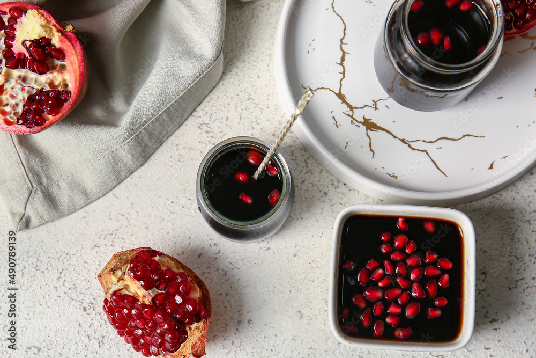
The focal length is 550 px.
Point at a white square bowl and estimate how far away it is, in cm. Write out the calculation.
Position in the image: (464, 270)
Endpoints: (344, 209), (468, 341)
Apparent size = √((468 - 344)² + (341 - 209)²) = 181 px
Real size ≈ 13.2 cm
Distance from the camera = focal length · real size / apparent size = 550 · 13.2 / 181 = 40.1 cm
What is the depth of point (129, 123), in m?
0.437
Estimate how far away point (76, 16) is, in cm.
44.0
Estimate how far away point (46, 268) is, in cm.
45.6
